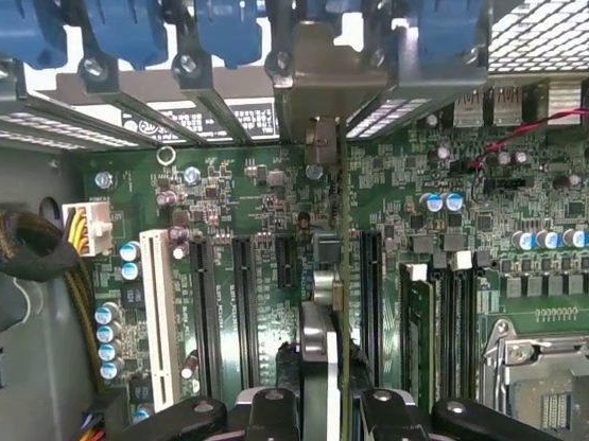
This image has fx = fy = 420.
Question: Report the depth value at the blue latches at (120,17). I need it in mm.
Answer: 76 mm

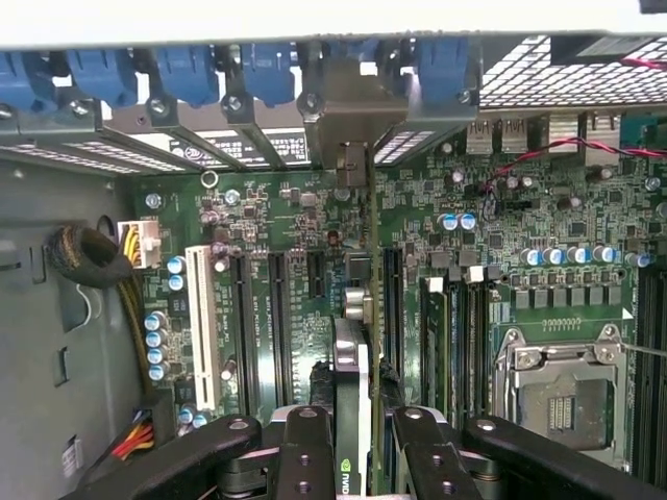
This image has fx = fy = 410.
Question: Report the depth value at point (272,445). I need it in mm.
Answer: 99 mm

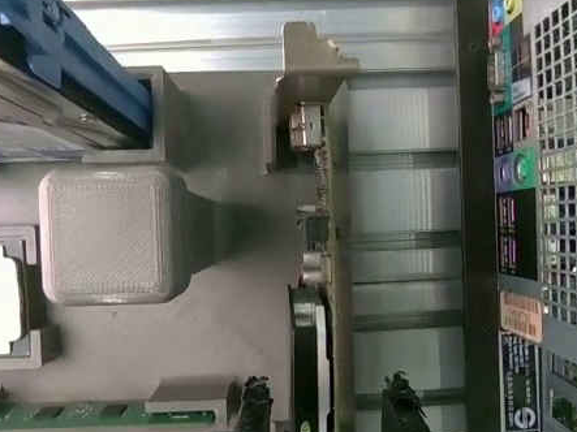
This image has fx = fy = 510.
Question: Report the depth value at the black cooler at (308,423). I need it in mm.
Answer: 170 mm

